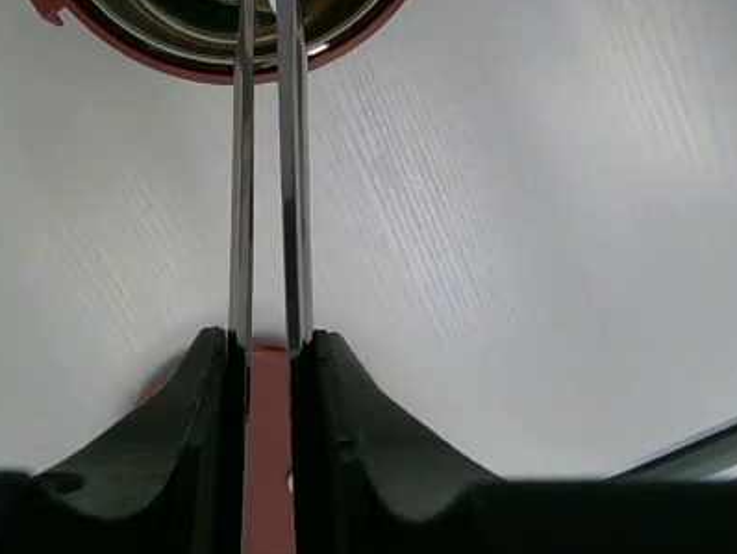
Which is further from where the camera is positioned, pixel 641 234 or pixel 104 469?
pixel 641 234

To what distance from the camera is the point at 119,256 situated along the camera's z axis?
1.115ft

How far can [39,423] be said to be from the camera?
1.175 feet

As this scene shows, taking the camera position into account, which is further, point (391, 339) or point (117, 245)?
point (391, 339)

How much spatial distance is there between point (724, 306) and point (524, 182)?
13.1 centimetres

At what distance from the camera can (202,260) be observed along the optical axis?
0.35 meters

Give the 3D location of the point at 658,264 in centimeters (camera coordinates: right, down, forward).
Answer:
(14.6, -0.7, 38.4)

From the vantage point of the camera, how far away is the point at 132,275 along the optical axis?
1.127ft

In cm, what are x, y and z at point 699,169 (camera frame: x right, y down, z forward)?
(16.2, -5.3, 37.2)

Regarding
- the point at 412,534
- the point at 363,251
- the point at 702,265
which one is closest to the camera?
the point at 412,534

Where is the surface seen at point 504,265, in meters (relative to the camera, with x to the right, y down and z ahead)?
(0.067, -0.006, 0.372)

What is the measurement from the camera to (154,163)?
0.33 m

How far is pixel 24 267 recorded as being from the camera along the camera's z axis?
0.33 metres

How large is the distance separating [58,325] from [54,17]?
6.65 inches

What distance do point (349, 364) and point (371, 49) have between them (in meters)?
0.24

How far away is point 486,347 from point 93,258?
20.3 cm

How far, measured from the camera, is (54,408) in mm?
357

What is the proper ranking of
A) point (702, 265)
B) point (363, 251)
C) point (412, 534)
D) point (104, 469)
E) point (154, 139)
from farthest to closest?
point (702, 265)
point (363, 251)
point (154, 139)
point (104, 469)
point (412, 534)

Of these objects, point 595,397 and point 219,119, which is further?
point 595,397

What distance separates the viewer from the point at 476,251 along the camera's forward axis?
1.205 ft

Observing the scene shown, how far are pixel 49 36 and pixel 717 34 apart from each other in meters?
0.31

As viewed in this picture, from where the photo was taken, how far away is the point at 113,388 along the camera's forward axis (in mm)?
359
